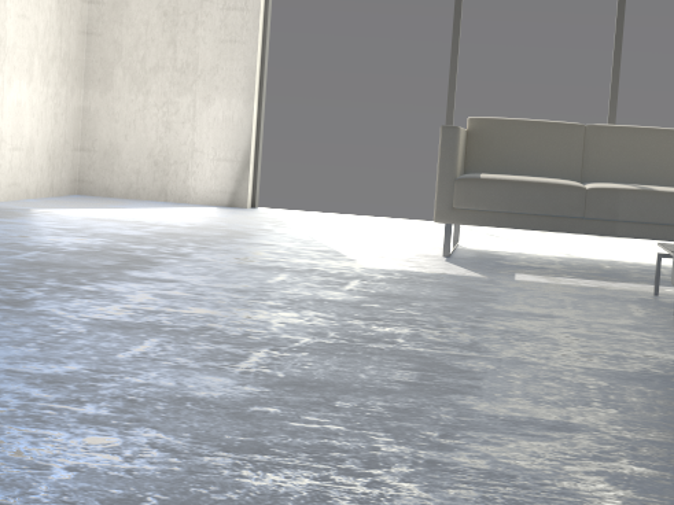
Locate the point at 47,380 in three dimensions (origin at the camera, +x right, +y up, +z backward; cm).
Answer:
(-55, -24, -229)

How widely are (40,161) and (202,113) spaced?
1.14 meters

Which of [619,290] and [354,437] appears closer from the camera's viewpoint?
[354,437]

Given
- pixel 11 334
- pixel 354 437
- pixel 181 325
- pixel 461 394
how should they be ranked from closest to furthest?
pixel 354 437 < pixel 461 394 < pixel 11 334 < pixel 181 325

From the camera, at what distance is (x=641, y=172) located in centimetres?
592

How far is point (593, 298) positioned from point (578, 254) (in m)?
1.92

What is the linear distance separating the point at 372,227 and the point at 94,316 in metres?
4.13

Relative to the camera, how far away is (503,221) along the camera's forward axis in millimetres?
5449

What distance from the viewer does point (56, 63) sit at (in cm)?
768

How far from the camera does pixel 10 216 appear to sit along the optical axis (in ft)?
19.8

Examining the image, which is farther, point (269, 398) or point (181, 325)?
point (181, 325)

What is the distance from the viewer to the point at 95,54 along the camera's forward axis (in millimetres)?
8128

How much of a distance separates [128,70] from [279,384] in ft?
19.8

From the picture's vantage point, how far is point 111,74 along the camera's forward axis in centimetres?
812

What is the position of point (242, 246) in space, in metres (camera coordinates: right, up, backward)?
(-0.42, 0.03, -5.32)

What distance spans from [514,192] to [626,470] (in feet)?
11.6

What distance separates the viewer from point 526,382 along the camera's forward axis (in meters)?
2.64

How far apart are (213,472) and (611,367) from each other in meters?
1.42

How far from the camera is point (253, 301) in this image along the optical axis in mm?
3593

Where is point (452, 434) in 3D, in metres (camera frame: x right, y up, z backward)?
(0.20, -0.31, -2.11)

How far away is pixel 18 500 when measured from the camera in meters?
1.56

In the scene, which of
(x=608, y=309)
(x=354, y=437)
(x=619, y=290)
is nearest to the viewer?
(x=354, y=437)

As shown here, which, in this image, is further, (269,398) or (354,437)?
(269,398)
